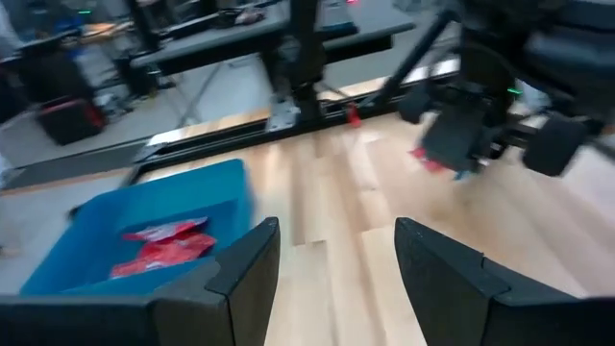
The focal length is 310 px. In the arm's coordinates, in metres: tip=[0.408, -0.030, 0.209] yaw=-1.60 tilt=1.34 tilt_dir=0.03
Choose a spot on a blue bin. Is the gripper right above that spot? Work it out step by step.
Blue bin: at (208, 191)
Going straight down, the gripper lands: below the picture
Offset right in the picture ≈ -0.216 m
Offset up in the picture ≈ 0.312 m
Picture right, in the arm's axes = (cos(yaw), sin(yaw)) = (cos(-1.60), sin(-1.60)) = (-0.029, -1.000)
Picture up, in the arm's axes = (-sin(yaw), cos(yaw)) = (1.000, -0.029)
Move = offset right · picture right + offset up · picture up = -0.216 · (-0.029, -1.000) + 0.312 · (1.000, -0.029) = (0.318, 0.207) m
Goal = tip + move = (0.408, -0.030) + (0.318, 0.207) = (0.726, 0.177) m
Distance to move = √(0.318² + 0.207²) = 0.379 m
Lined up (within 0.02 m)? 0.379 ≥ 0.02, so no
